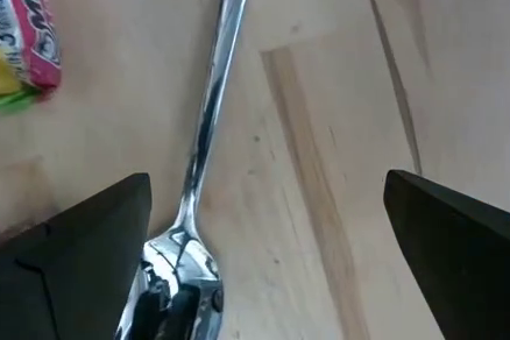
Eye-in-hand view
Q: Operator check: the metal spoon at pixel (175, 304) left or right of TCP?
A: left
